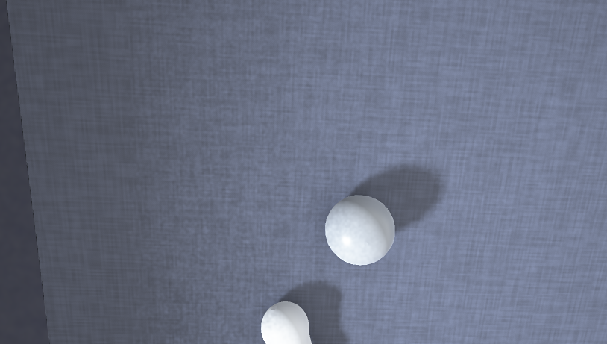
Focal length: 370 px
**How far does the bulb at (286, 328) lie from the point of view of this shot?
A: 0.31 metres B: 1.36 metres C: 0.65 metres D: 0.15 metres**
A: 0.31 metres

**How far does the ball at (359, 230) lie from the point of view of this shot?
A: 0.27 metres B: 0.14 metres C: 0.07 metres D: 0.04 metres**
A: 0.27 metres

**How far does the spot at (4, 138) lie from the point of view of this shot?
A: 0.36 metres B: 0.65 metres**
B: 0.65 metres

